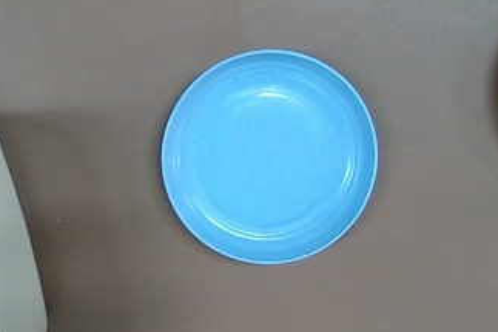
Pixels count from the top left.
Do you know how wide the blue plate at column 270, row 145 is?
About 19.9 cm, judging by the image.

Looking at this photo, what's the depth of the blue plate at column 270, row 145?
Estimated at 56.3 cm.

